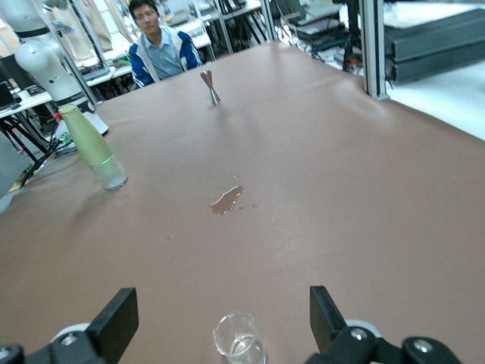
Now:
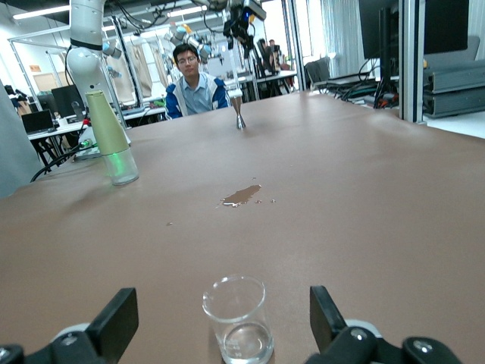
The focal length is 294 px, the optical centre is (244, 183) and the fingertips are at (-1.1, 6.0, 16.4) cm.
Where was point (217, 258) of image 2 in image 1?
[217, 273]
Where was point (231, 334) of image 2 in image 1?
[234, 350]
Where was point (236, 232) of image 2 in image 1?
[228, 244]
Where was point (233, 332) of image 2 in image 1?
[235, 348]
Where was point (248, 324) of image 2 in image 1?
[247, 337]
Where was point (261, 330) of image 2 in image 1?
[258, 342]
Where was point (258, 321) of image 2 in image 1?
[255, 335]
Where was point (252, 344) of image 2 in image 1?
[252, 357]
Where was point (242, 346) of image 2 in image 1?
[243, 357]
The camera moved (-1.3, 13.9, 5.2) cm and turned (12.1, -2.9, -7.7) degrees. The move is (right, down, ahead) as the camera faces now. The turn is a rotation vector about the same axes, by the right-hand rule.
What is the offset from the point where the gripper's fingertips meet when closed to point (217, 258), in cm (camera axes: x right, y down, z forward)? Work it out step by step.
Match in image 1: (217, 273)
Lens distortion: small
Corrected for the turn = (217, 273) rotated by (-12.1, 2.9, 7.7) degrees = (213, 342)
Parallax in y = 342 − 258 = 84 px
Pixels from centre = 342 − 183 = 159 px
Depth = (focal length × move down − pixels from centre × move ahead) ÷ parallax = (294 × 13.9 − 159 × 5.2) ÷ 84 = (4086.6 − 826.8) ÷ 84 = 3259.8 ÷ 84 = 38.8 cm
Right of the camera = (x − centre x) × depth ÷ focal length = (217 − 244) × 38.8 ÷ 294 = -3.6 cm
Down from the camera = (y − centre y) × depth ÷ focal length = (258 − 183) × 38.8 ÷ 294 = 9.9 cm
Offset = (right, down, depth) − fingertips = (-3.6, 9.9, 38.8) − (-1.1, 6.0, 16.4) = (-2.5, 3.9, 22.4) cm
Would closing now pinch that exact spot? no
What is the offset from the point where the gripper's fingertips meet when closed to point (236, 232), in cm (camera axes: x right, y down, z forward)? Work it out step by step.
Match in image 1: (228, 244)
Lens distortion: small
Corrected for the turn = (228, 244) rotated by (-12.1, 2.9, 7.7) degrees = (229, 310)
Parallax in y = 310 − 232 = 78 px
Pixels from centre = 310 − 183 = 127 px
Depth = (focal length × move down − pixels from centre × move ahead) ÷ parallax = (294 × 13.9 − 127 × 5.2) ÷ 78 = (4086.6 − 660.4) ÷ 78 = 3426.2 ÷ 78 = 43.9 cm
Right of the camera = (x − centre x) × depth ÷ focal length = (236 − 244) × 43.9 ÷ 294 = -1.2 cm
Down from the camera = (y − centre y) × depth ÷ focal length = (232 − 183) × 43.9 ÷ 294 = 7.3 cm
Offset = (right, down, depth) − fingertips = (-1.2, 7.3, 43.9) − (-1.1, 6.0, 16.4) = (-0.1, 1.3, 27.5) cm
Would closing now pinch that exact spot? no
